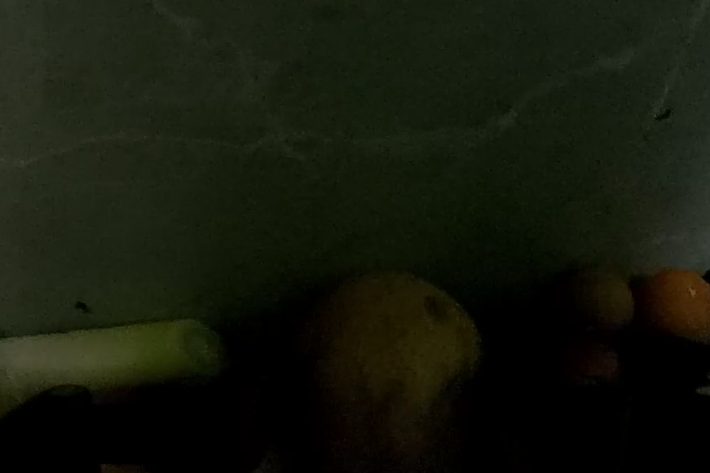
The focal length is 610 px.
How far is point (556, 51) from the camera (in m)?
0.116
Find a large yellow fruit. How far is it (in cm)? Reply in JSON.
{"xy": [390, 344], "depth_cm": 13.8}
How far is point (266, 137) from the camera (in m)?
0.118
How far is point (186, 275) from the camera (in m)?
0.146
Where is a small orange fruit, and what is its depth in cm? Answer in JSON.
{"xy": [676, 300], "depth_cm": 18.8}
